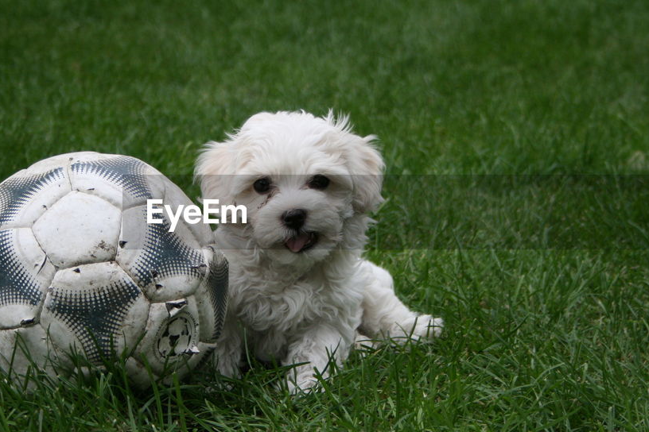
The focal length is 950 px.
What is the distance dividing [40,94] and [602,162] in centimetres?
283

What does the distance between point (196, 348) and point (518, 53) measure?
4163 millimetres

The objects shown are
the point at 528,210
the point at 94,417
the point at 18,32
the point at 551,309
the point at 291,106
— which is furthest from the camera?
the point at 18,32

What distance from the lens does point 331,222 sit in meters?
2.51

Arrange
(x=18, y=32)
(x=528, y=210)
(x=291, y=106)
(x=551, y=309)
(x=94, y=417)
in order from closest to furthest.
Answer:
(x=94, y=417), (x=551, y=309), (x=528, y=210), (x=291, y=106), (x=18, y=32)

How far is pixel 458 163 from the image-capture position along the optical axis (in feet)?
13.7

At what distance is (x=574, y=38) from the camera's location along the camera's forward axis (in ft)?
20.6

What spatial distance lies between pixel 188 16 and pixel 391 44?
1512 mm

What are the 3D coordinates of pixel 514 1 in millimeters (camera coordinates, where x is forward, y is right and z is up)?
(7139, 1414, 1607)

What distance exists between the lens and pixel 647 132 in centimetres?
462

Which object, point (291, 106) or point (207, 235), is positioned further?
point (291, 106)

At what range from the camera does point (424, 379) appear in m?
2.48

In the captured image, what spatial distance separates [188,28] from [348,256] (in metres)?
4.05

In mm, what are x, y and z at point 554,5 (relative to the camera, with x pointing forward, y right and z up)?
(6977, 1674, 1538)

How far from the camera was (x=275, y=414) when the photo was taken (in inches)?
90.4

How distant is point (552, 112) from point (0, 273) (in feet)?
11.2

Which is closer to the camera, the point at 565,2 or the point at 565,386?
the point at 565,386

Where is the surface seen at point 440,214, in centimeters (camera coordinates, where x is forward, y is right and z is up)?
(372, 45, 0)

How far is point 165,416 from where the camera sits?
238cm

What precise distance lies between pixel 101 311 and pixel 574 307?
5.06ft

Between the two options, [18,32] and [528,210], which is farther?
[18,32]

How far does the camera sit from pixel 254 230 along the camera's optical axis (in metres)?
2.52

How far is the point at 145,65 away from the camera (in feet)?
18.1
